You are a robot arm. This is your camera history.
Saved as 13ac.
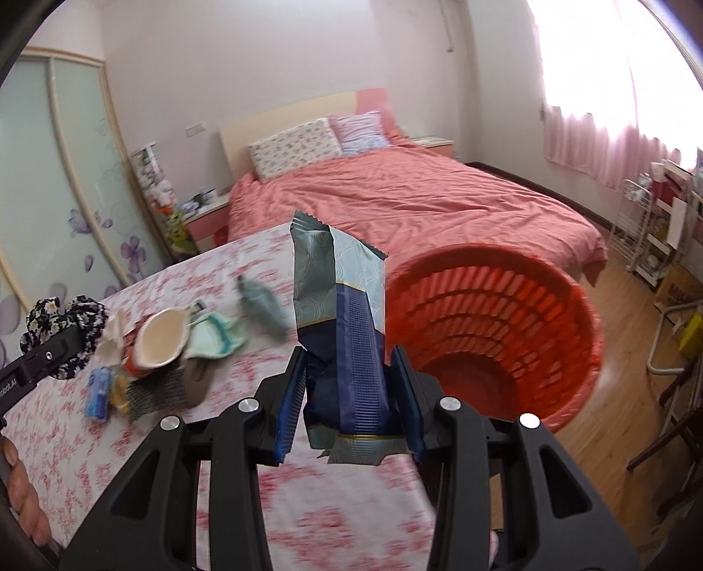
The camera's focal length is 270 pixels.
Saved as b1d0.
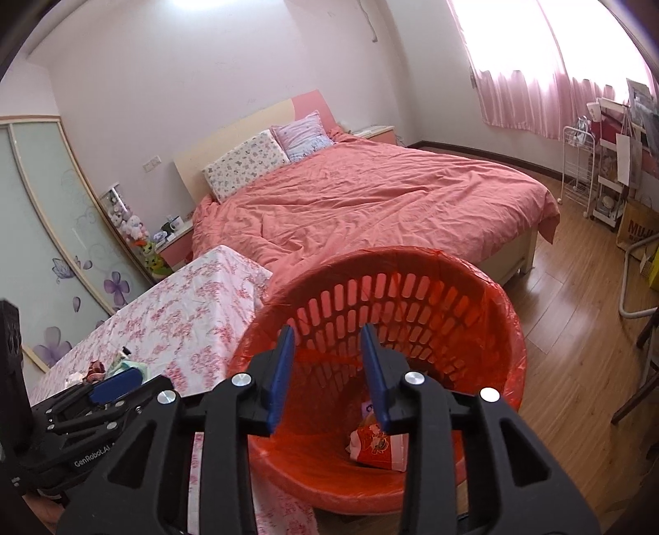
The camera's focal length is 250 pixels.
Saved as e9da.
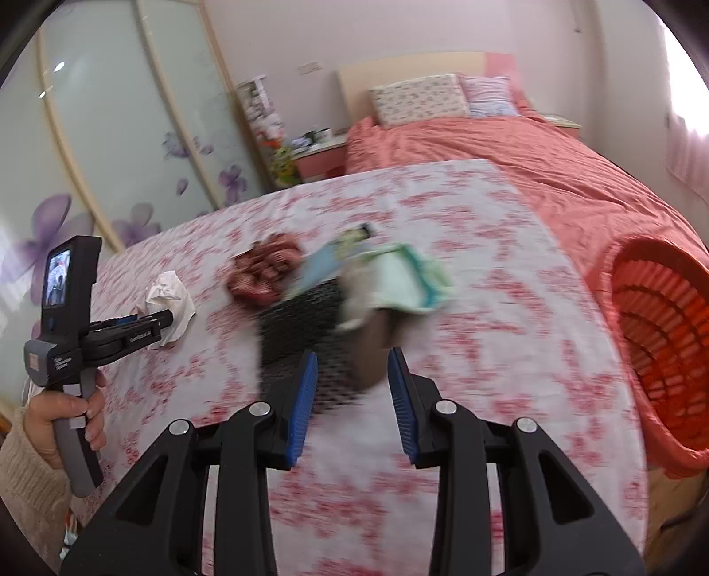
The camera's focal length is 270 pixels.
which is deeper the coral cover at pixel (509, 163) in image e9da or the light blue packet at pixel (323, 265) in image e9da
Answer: The coral cover
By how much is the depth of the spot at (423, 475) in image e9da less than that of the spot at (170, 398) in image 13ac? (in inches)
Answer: 3.7 inches
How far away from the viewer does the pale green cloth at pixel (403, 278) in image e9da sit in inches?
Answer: 7.3 inches
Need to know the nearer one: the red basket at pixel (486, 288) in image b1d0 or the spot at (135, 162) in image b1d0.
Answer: The red basket at pixel (486, 288) in image b1d0
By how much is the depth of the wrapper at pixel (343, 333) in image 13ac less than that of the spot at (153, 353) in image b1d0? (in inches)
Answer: 7.2 inches
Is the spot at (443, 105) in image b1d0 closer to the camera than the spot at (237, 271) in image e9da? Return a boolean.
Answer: False
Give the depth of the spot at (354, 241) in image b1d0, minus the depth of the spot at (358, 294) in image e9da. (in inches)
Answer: 23.3 inches
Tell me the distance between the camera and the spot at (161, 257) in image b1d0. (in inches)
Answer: 76.0 inches
